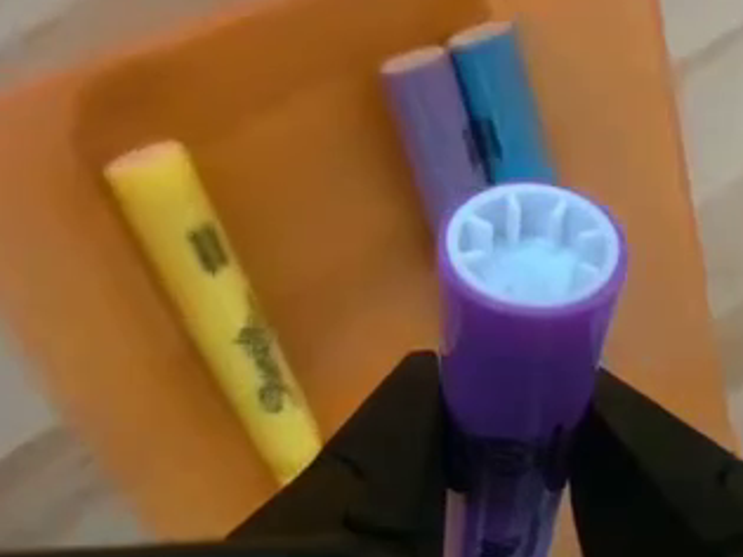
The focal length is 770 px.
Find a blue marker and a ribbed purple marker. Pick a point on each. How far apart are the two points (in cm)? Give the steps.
Blue marker: pixel (482, 48), depth ≈ 17.8 cm
Ribbed purple marker: pixel (425, 100), depth ≈ 18.0 cm
Offset in the image plane ≈ 1.8 cm
Depth offset = 18.0 − 17.8 = 0.2 cm
Distance = √(offset in the image plane² + depth offset²) = √(1.8² + 0.2²) = 1.8 cm
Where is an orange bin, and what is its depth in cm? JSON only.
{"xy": [258, 86], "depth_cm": 18.5}
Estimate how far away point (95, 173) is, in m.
0.181
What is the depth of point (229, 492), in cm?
22.6
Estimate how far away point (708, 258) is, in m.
0.249
